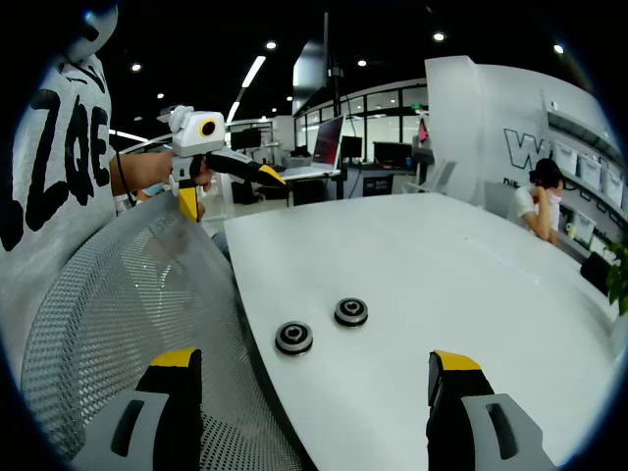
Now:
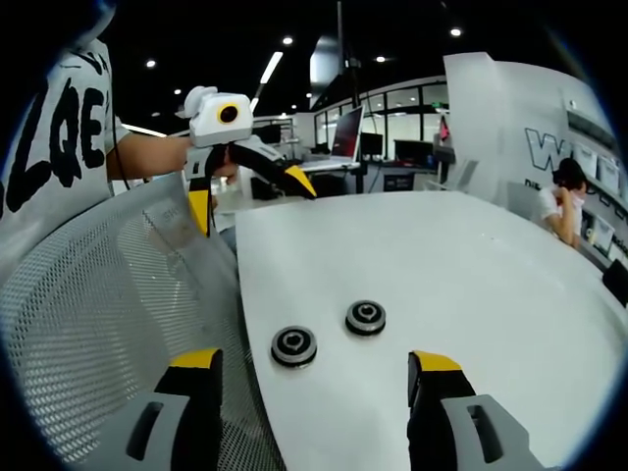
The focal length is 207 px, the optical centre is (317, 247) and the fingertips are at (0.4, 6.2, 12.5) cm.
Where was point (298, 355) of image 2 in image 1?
[298, 344]
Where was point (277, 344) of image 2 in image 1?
[280, 336]
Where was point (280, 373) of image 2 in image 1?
[284, 360]
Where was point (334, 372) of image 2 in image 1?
[328, 359]
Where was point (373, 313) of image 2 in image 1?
[357, 308]
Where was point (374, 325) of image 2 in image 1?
[358, 317]
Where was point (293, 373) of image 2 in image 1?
[295, 360]
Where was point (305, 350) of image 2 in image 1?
[303, 340]
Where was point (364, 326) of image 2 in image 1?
[350, 318]
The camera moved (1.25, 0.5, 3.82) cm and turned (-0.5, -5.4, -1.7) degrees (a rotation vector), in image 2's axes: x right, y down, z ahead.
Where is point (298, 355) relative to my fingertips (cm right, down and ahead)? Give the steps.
Same point in image 1: (298, 344)
Lens distortion: small
Without the rotation = (298, 344) rotated by (0.5, 5.4, 1.7) degrees = (315, 341)
Shift in x = 315 - 298 = 17 px
Pixels from centre = 315 - 317 = -2 px
Depth = (focal length * move right - pixels from centre * move ahead) / shift = (207 * 1.25 - (-2) * 3.82) / 17 = (258.75 - (-7.64)) / 17 = 266.39 / 17 = 15.7 cm
Right of the camera ≈ -1.6 cm
Down from the camera ≈ 9.1 cm
From the fingertips = (right, down, depth) - fingertips = (-1.6, 9.1, 15.7) - (0.4, 6.2, 12.5) = (-2.0, 2.9, 3.2) cm
Would the fingertips close on that exact spot? no
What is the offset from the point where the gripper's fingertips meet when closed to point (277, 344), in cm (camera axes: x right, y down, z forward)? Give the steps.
Same point in image 1: (280, 336)
Lens distortion: small
Without the rotation = (280, 336) rotated by (0.5, 5.4, 1.7) degrees = (297, 332)
Shift in x = 297 - 277 = 20 px
Pixels from centre = 297 - 317 = -20 px
Depth = (focal length * move right - pixels from centre * move ahead) / shift = (207 * 1.25 - (-20) * 3.82) / 20 = (258.75 - (-76.4)) / 20 = 335.15 / 20 = 16.8 cm
Right of the camera ≈ -3.6 cm
Down from the camera ≈ 8.7 cm
From the fingertips = (right, down, depth) - fingertips = (-3.6, 8.7, 16.8) - (0.4, 6.2, 12.5) = (-4.0, 2.5, 4.3) cm
Would the fingertips close on that exact spot? no
